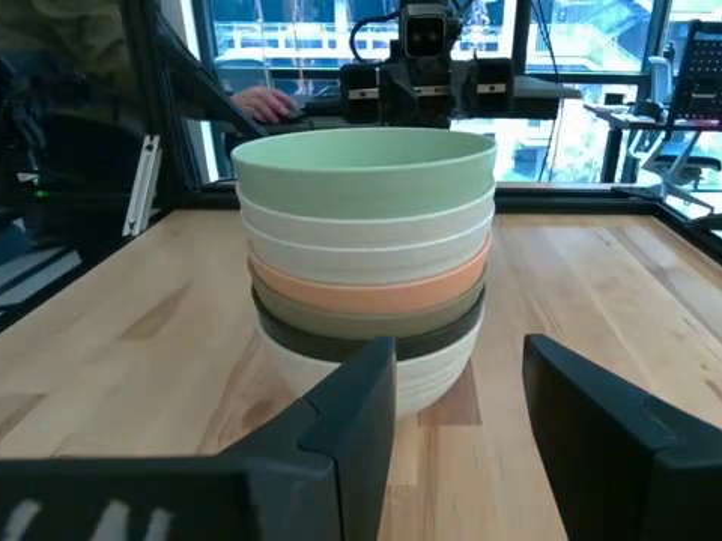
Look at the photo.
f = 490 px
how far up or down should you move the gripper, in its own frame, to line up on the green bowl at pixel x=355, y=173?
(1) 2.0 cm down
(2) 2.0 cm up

(2)

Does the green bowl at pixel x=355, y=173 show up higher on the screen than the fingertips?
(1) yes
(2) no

(1)

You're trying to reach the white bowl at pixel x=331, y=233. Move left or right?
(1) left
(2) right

(1)

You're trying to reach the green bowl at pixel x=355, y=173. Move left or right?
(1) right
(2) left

(2)

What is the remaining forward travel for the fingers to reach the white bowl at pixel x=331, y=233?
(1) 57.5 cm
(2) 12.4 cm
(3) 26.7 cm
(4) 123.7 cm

(2)

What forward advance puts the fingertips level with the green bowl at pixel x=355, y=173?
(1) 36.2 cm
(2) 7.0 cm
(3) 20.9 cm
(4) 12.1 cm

(4)

